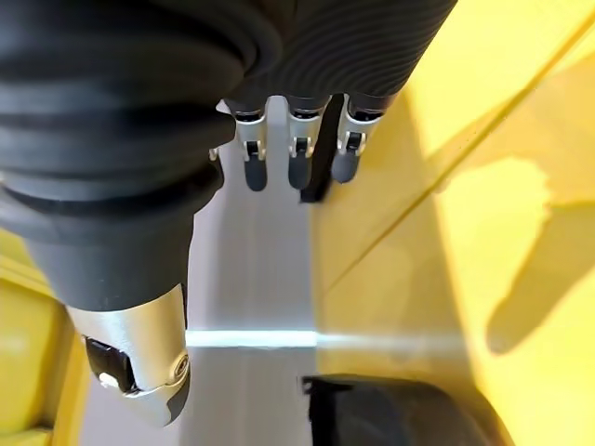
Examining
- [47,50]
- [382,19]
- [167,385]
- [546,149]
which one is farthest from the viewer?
[546,149]

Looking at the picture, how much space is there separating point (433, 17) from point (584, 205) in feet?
0.334

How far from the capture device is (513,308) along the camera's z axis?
0.138m

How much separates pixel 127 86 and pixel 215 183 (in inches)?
1.12

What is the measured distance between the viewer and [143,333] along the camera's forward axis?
8.0 cm

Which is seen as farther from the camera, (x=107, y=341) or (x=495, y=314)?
(x=495, y=314)

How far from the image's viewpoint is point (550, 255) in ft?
0.405

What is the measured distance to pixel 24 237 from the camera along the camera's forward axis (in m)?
0.055

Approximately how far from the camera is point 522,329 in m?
0.134

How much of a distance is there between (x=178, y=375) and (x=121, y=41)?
0.092m

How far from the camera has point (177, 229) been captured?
2.53 inches

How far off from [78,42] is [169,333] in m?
0.071

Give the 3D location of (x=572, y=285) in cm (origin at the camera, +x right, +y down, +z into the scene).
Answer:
(11.3, 1.9, 11.5)

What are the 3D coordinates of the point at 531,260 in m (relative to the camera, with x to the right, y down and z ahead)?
(0.111, 0.011, 0.132)

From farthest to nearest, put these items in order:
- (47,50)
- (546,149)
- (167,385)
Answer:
1. (546,149)
2. (167,385)
3. (47,50)

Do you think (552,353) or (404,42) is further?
(552,353)

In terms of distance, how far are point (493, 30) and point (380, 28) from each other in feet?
0.485

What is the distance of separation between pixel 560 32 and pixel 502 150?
0.052 metres

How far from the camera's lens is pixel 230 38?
50mm

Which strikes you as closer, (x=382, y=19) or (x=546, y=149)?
(x=382, y=19)

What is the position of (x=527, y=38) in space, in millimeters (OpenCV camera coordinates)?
(117, -96, 139)

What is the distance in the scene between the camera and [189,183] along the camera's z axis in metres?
0.062

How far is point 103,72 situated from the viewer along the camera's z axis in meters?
0.041
